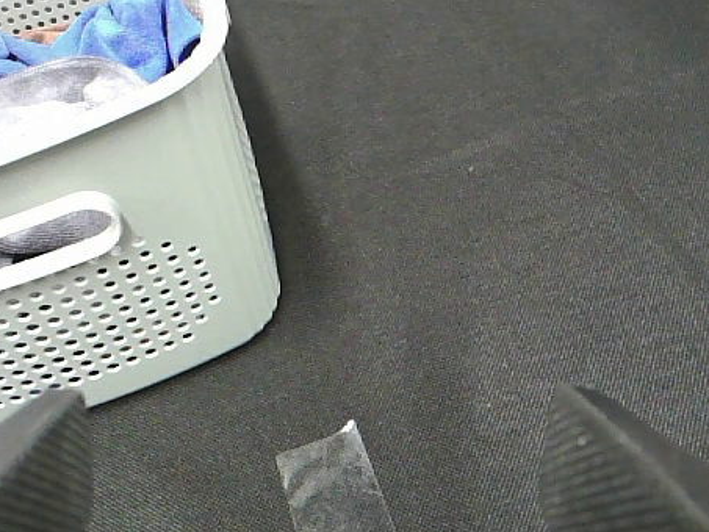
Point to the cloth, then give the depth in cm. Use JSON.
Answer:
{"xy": [130, 24], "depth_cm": 50.5}

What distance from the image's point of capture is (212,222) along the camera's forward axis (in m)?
0.362

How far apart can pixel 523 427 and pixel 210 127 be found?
0.214 m

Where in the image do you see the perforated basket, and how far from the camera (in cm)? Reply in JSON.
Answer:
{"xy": [210, 210], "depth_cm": 35.6}

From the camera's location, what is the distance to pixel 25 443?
0.313ft

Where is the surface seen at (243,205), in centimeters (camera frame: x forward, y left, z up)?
(37.7, 5.5, 3.0)

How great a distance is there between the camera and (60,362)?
0.386 meters

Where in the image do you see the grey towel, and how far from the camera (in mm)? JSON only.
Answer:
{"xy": [30, 100], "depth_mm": 491}

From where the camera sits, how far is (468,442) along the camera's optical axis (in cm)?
39.5

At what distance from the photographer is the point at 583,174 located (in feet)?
1.636

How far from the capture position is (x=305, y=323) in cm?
45.1

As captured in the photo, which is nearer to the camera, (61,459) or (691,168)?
(61,459)

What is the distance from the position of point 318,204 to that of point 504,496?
22.2cm

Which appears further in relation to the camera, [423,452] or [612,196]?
[612,196]

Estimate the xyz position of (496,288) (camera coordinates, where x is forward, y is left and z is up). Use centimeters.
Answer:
(45.1, -8.2, -1.3)

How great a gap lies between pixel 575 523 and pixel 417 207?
393mm

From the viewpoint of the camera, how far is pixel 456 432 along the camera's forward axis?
399 mm

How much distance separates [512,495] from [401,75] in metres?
0.329

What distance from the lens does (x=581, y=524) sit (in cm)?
11.1

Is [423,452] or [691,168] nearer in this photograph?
[423,452]
